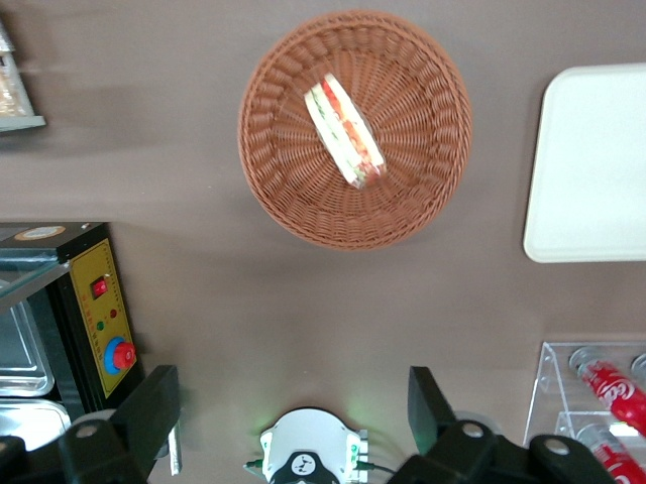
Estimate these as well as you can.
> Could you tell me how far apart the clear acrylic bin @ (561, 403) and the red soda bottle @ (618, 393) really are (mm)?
~172 millimeters
